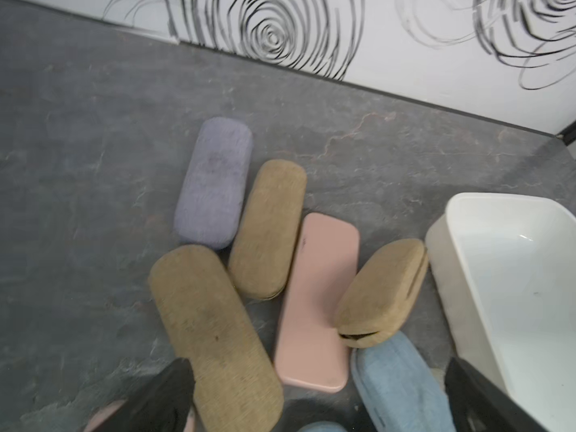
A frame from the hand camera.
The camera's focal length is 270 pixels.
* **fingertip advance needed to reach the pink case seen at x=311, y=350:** 10.3 centimetres
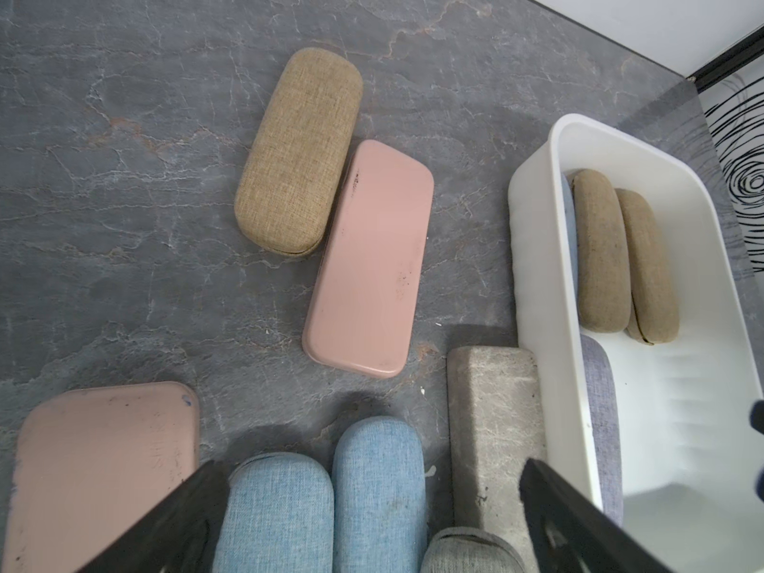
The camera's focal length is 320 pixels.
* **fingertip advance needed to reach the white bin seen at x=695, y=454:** 16.4 centimetres
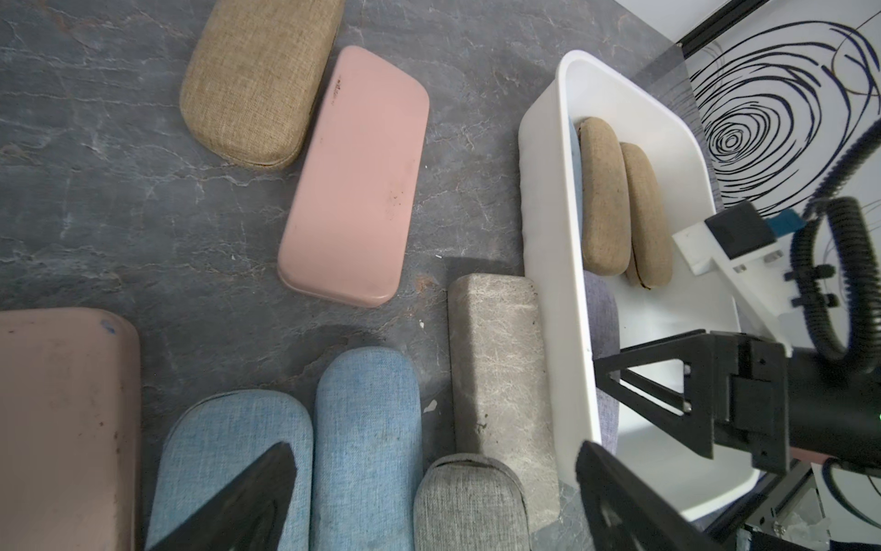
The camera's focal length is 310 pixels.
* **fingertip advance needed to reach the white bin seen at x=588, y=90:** 28.4 centimetres
